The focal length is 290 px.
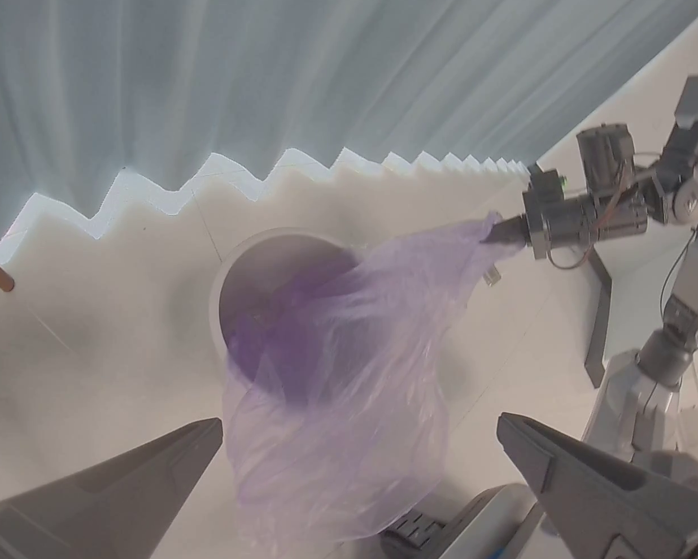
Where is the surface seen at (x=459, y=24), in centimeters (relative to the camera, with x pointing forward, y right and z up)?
(50.4, 24.9, 57.8)

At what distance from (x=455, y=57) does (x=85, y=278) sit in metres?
0.918

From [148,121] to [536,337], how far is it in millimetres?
1301

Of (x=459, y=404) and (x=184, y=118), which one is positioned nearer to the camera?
(x=184, y=118)

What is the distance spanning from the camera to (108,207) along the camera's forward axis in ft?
1.551

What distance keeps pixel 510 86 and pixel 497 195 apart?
0.650 meters

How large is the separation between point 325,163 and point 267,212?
237 millimetres

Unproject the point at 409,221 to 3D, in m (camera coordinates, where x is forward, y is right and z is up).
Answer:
(0.892, 0.187, 0.182)

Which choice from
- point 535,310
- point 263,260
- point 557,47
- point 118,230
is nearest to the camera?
point 263,260

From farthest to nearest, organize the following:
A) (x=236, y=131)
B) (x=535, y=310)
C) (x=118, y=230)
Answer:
(x=535, y=310) > (x=236, y=131) > (x=118, y=230)

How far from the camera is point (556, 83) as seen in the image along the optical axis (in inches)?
35.27

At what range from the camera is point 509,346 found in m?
0.873

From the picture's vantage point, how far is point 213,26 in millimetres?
301

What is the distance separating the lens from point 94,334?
1.241ft

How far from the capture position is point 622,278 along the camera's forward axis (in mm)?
1607

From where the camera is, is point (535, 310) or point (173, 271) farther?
point (535, 310)

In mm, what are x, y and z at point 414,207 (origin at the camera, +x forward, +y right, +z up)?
(944, 217, 239)

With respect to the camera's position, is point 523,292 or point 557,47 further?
point 523,292

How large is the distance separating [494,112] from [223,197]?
39.65 inches

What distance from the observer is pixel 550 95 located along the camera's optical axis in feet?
3.199

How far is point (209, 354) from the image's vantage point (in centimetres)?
46.5

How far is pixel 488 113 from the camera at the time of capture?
36.75 inches

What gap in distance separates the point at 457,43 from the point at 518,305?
0.887 m
